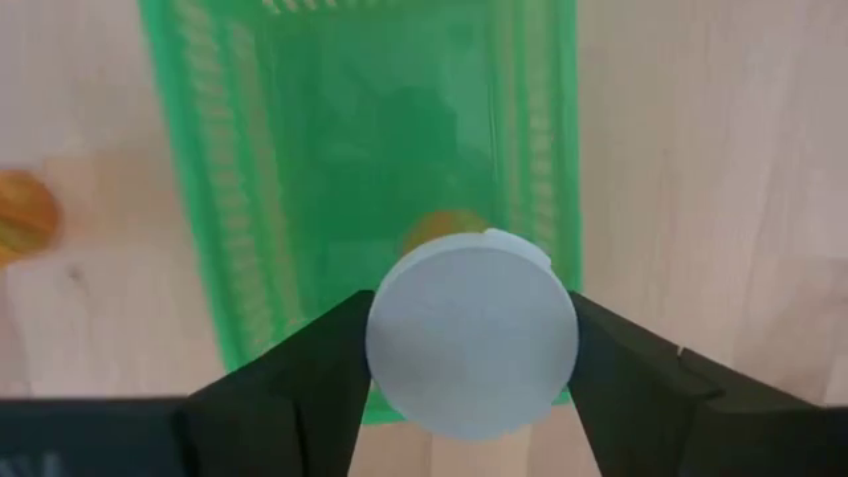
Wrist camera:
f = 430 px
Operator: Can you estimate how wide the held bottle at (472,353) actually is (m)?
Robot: 0.043 m wide.
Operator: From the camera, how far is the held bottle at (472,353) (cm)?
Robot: The held bottle at (472,353) sits about 8.9 cm away.
